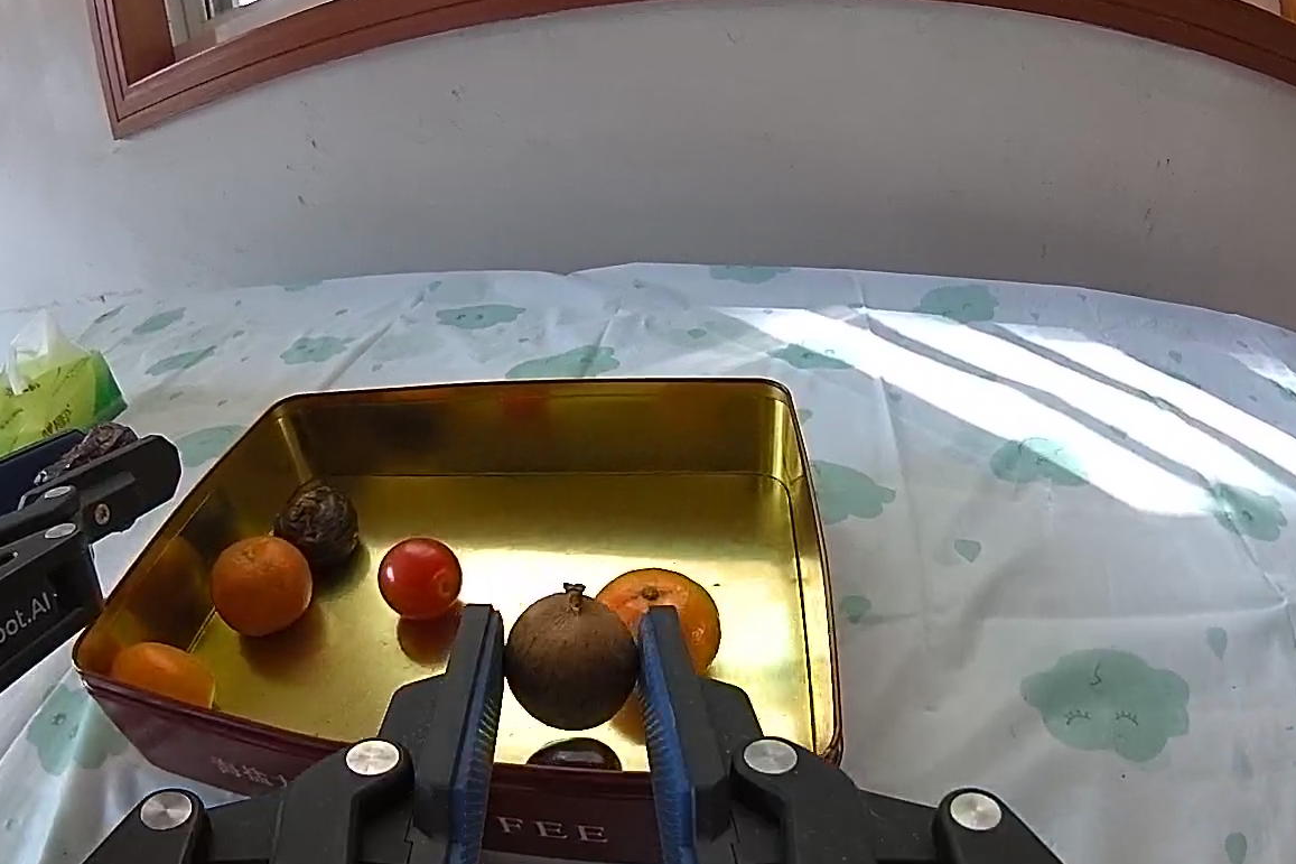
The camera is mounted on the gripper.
Operator: Suppose the lens is sharp at the distance of the red tomato at 420,570. Is the brown fruit at 570,651 blurry from being behind the focus or in front of the focus?
Robot: in front of the focus
Operator: Counting pixel columns from the left edge, does the red tomato at 420,570 come after the middle column?
Robot: no
Operator: On which side should I place a label so it stays clear of the red tomato at 420,570, right or left?
Robot: right
Operator: If the two objects were actually the same size, which would look smaller in the image, the brown fruit at 570,651 or the red tomato at 420,570?
Robot: the red tomato
